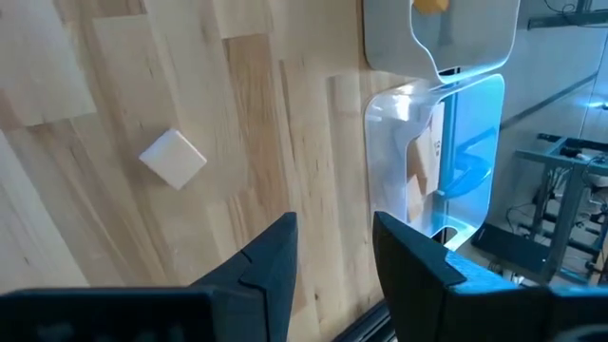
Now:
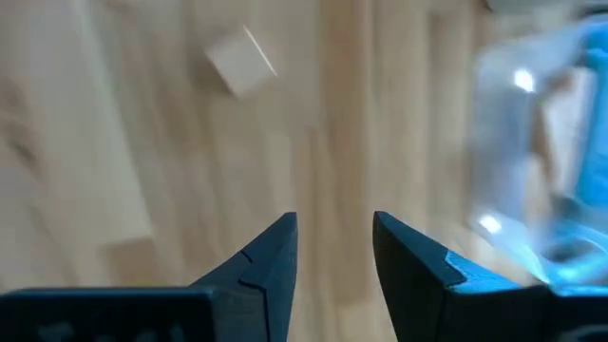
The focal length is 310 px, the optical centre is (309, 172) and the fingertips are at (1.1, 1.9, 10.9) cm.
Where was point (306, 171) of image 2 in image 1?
[241, 225]
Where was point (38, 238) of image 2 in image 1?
out of view
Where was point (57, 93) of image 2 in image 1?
out of view
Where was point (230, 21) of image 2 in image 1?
[159, 127]
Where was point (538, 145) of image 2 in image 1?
[414, 170]
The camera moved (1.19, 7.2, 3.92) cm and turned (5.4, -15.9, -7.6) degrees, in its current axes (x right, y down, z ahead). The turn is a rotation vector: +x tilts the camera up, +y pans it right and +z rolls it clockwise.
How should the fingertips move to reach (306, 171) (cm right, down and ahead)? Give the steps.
In image 1: (241, 225)
Lens distortion: small
With the camera's turn undone = (241, 225) rotated by (-5.4, 15.9, 7.6) degrees = (319, 250)
Disparity in y = 250 - 171 = 79 px
Pixels from centre = 250 - 172 = 78 px
Depth = (focal length * move down - pixels from centre * move ahead) / disparity = (310 * 7.2 - 78 * 3.92) / 79 = (2232 - 305.76) / 79 = 1926.24 / 79 = 24.4 cm
Right of the camera = (x - centre x) * depth / focal length = (306 - 309) * 24.4 / 310 = -0.2 cm
Down from the camera = (y - centre y) * depth / focal length = (171 - 172) * 24.4 / 310 = -0.1 cm
From the fingertips = (right, down, depth) - fingertips = (-0.2, -0.1, 24.4) - (1.1, 1.9, 10.9) = (-1.3, -2.0, 13.5) cm
Between the fingers? no
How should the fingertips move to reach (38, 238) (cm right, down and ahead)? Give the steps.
In image 1: out of view, so can't triangulate
Depth: about 18.7 cm
Right of the camera: about -16.6 cm
Down from the camera: about 4.1 cm
From the fingertips = (right, down, depth) - fingertips = (-16.6, 4.1, 18.7) - (1.1, 1.9, 10.9) = (-17.7, 2.2, 7.8) cm
Between the fingers? no
